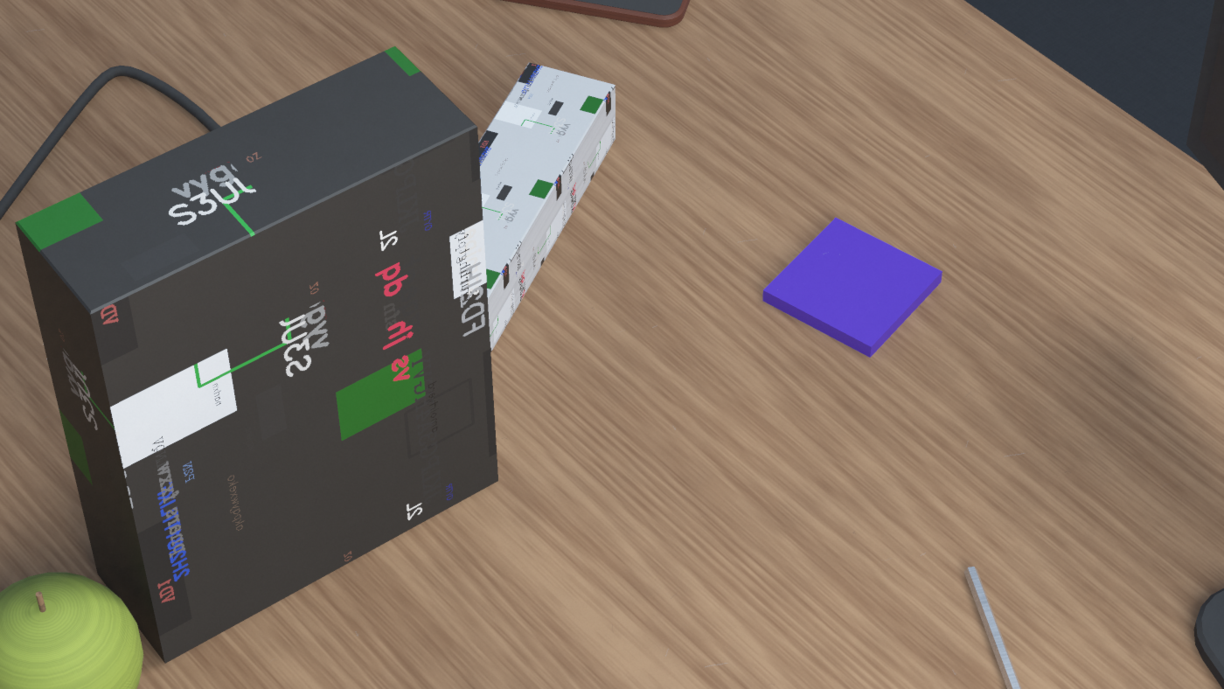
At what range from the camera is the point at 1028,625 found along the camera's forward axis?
3.788 ft

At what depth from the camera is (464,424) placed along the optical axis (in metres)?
1.169

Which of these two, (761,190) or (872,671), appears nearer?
(872,671)

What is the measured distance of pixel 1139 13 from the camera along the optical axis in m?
2.493

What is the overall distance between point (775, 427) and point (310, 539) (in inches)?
8.64

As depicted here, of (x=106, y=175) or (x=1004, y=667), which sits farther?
(x=106, y=175)

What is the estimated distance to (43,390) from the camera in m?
1.250

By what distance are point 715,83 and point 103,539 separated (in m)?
0.422

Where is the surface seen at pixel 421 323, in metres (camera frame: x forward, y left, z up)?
(1.109, 0.077, 0.008)

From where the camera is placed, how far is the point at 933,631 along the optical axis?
115.3 cm

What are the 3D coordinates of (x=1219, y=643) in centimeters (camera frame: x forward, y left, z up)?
(113.5, -25.1, -12.4)

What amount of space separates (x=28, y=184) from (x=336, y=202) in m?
0.360

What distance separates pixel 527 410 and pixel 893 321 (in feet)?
0.574

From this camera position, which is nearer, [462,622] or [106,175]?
[462,622]

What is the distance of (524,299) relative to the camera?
1.286 metres

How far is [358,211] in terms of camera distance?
1043mm

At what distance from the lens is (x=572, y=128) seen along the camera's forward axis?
1312 millimetres
